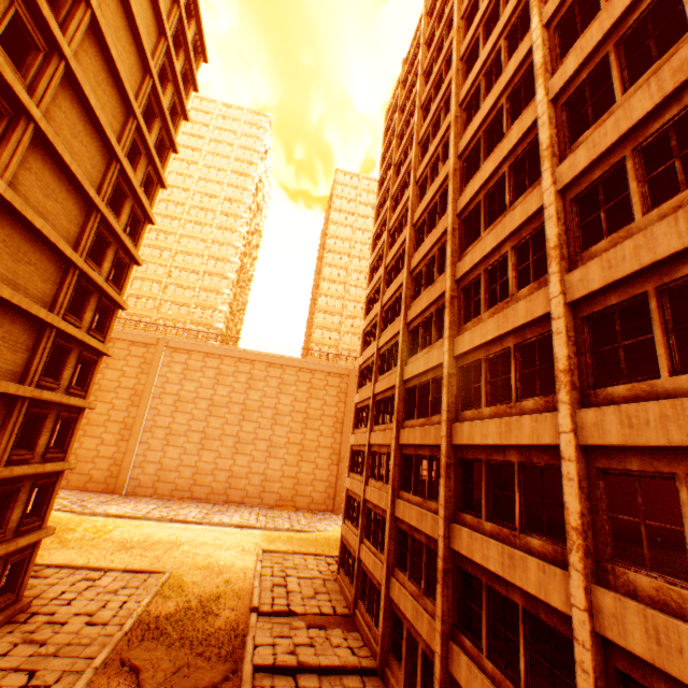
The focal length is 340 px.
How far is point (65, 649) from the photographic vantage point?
13516mm

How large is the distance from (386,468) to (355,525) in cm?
621

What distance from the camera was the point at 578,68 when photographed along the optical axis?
850cm

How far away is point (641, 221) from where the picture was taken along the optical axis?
6.31 m

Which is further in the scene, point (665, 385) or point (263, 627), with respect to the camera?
point (263, 627)

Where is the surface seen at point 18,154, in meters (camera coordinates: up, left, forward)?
(6.38, 10.94, 11.57)

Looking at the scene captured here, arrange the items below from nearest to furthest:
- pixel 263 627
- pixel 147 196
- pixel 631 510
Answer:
pixel 263 627 → pixel 631 510 → pixel 147 196

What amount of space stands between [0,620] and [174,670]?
833 centimetres

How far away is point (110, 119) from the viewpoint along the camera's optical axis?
54.5 ft

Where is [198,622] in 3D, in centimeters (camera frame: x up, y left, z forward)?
(-1282, 669, 1580)

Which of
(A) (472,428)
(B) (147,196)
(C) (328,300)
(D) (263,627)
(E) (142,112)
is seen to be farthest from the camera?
(C) (328,300)

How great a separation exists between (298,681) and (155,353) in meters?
39.3

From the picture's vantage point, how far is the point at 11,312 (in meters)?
12.8

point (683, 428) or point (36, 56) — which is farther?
point (36, 56)

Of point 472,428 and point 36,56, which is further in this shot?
point 36,56

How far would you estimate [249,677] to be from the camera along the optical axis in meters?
12.1

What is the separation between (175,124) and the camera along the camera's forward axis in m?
23.9

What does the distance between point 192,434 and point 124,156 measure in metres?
32.5

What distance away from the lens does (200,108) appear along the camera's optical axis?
6562 centimetres

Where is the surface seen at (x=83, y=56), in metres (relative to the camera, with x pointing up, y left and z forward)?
(11.83, 10.73, 14.16)

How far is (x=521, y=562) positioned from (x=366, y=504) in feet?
43.4

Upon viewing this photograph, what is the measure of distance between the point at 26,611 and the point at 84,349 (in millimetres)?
12230

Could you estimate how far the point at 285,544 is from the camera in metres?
29.2
